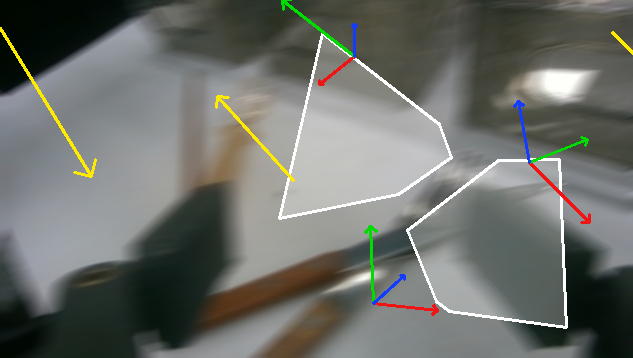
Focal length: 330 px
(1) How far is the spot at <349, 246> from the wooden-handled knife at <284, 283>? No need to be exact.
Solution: about 4 centimeters
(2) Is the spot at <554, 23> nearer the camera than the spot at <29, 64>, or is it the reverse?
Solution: the spot at <554, 23>
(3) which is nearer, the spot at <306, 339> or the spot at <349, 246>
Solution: the spot at <306, 339>
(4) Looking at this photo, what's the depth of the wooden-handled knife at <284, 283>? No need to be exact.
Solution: about 16 centimeters
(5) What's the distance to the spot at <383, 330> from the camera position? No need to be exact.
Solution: about 14 centimeters
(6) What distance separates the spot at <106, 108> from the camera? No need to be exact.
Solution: about 34 centimeters
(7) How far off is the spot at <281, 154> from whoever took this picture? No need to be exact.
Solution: about 23 centimeters
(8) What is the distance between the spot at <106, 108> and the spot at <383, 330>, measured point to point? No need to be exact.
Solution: about 34 centimeters
